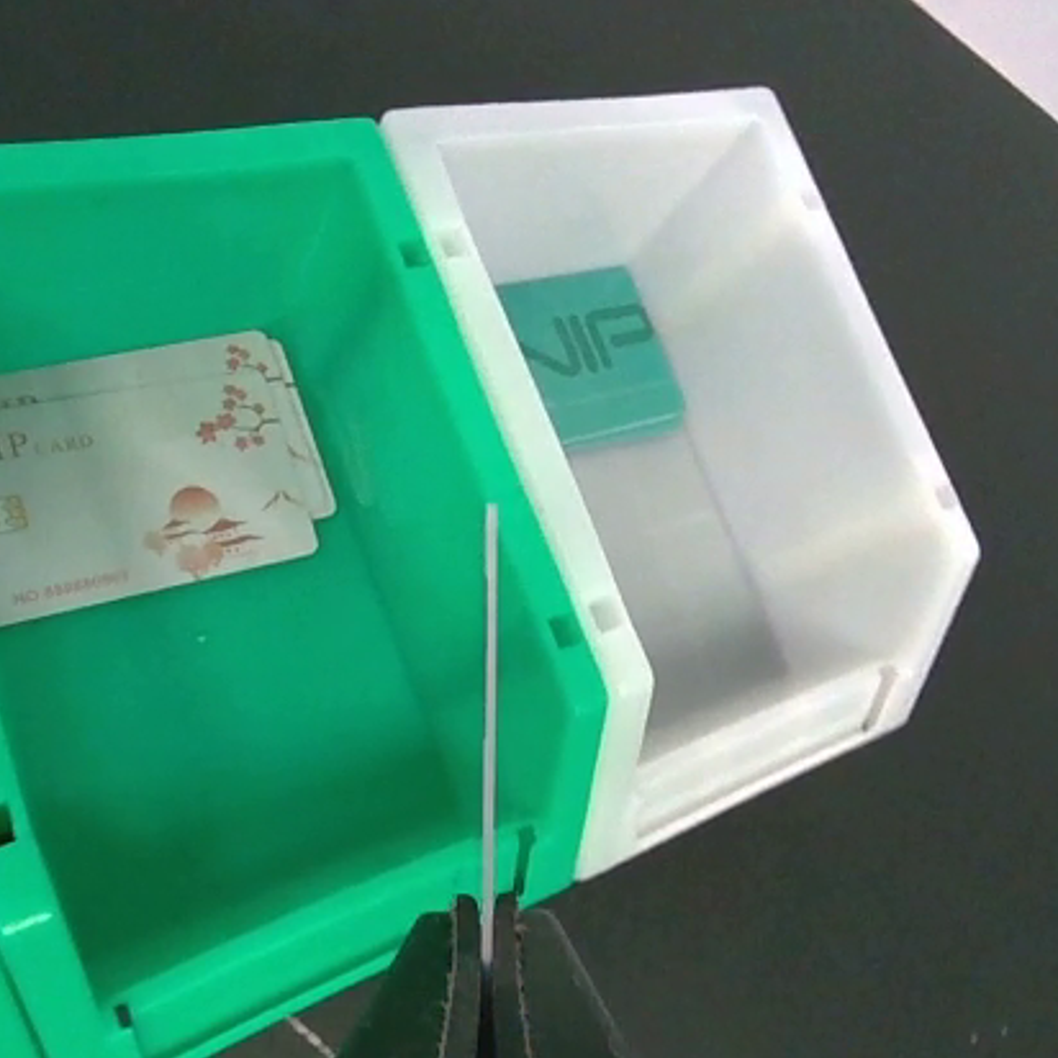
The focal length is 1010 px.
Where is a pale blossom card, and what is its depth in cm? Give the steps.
Location: (132, 478)
Edge pixels: (100, 393), (145, 591)
Apparent span = √((145 − 100)² + (591 − 393)²) = 203 px
Physical span ≈ 5.4 cm
Depth = focal length × physical span ÷ apparent span = 1010 × 5.4 ÷ 203 = 26.9 cm
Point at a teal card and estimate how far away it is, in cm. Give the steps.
Location: (594, 350)
Edge pixels: (562, 277), (631, 440)
Apparent span = √((631 − 562)² + (440 − 277)²) = 177 px
Physical span ≈ 5.8 cm
Depth = focal length × physical span ÷ apparent span = 1010 × 5.8 ÷ 177 = 33.1 cm
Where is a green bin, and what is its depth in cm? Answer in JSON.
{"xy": [299, 748], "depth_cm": 25.8}
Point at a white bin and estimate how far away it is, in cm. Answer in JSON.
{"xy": [787, 581], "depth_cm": 31.2}
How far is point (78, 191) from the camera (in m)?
0.20
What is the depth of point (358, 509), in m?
0.28
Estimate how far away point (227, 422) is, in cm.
27.1
